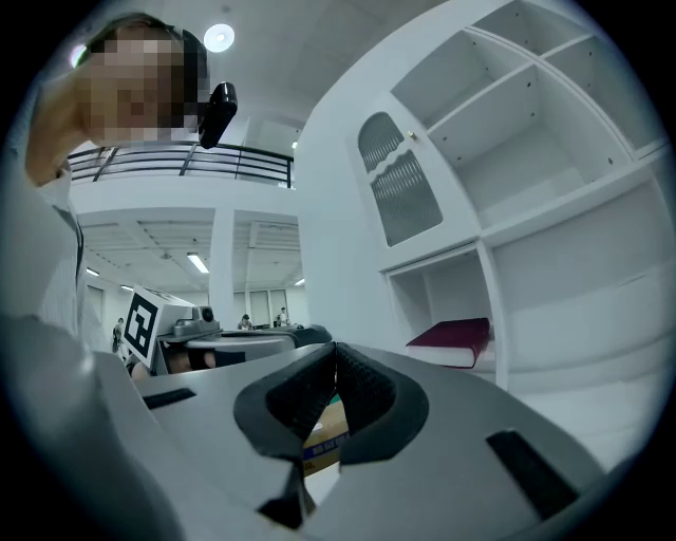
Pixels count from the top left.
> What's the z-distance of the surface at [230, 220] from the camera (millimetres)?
1541
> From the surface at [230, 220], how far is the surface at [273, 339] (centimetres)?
188.6
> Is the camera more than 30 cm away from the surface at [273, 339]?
no
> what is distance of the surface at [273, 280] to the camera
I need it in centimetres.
435.7
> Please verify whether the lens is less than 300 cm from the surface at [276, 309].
no
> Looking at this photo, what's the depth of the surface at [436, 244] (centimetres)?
33.8
